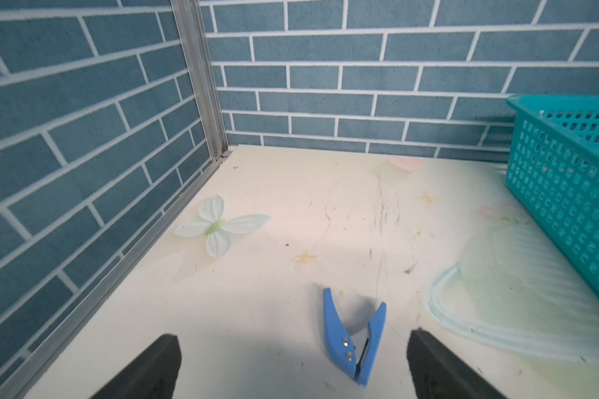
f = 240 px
Input: What's the distance between the gripper's fingertips and the teal basket located at (577,155)? Roughly is fine.
Output: Close to 30 cm.
